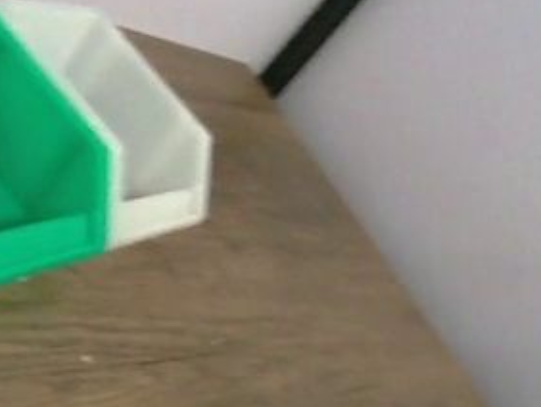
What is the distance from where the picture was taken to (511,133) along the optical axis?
83.2cm

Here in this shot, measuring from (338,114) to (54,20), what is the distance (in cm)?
46.5

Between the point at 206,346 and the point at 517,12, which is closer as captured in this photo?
the point at 206,346

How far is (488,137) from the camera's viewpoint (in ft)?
2.77

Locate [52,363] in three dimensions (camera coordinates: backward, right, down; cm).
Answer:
(-41.7, -12.6, 9.2)

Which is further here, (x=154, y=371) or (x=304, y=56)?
(x=304, y=56)

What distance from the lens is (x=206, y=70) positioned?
875mm

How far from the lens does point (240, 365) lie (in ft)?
1.76

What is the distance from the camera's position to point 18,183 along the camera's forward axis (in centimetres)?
48.8

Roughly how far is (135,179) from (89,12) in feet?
0.44

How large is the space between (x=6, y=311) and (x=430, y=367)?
44.8cm

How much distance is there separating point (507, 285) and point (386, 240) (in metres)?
0.15

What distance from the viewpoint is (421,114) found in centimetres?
89.5

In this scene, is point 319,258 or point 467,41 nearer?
point 319,258

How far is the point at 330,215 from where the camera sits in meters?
0.82

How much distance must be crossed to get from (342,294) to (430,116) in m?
0.27

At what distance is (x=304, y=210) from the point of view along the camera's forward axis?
787 millimetres

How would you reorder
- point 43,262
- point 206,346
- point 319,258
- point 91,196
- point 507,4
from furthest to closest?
point 507,4 > point 319,258 > point 206,346 > point 91,196 > point 43,262

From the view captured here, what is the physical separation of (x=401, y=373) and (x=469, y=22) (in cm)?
40.4

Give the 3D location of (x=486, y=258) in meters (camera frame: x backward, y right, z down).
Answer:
(-0.831, 0.226, 0.060)

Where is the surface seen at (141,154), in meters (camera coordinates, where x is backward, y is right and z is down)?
(-0.591, -0.102, -0.038)

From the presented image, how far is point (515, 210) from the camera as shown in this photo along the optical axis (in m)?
0.82

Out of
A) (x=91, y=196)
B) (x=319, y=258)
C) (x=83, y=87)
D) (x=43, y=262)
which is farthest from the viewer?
(x=319, y=258)
